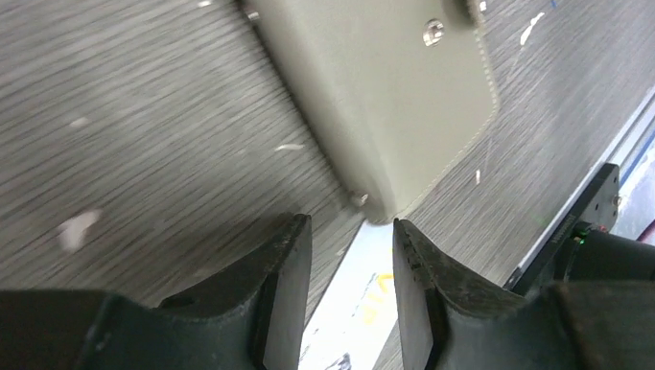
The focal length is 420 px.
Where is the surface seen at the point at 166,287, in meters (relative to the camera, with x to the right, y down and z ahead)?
(-0.047, 0.030, 0.126)

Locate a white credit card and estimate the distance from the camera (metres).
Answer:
(357, 322), 0.185 metres

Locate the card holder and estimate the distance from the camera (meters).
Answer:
(373, 78), 0.136 meters

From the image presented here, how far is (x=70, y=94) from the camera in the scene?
0.10m

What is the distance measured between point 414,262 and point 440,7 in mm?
98

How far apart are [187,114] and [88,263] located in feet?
0.15

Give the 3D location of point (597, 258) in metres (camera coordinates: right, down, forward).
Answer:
(0.199, 0.054, 0.290)

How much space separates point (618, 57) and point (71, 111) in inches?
14.99

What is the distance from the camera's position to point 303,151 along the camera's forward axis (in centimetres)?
14.6

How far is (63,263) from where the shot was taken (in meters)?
0.11

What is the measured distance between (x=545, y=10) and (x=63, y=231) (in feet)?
0.83

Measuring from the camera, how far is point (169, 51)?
0.11m

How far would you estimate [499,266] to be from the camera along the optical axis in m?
0.26

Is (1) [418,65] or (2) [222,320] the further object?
(1) [418,65]

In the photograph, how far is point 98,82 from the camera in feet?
0.34

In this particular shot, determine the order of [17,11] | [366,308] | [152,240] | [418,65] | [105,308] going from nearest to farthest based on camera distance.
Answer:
[105,308] → [17,11] → [152,240] → [418,65] → [366,308]

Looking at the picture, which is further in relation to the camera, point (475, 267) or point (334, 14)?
point (475, 267)

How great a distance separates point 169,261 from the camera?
0.411 ft

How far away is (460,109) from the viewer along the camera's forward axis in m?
0.17
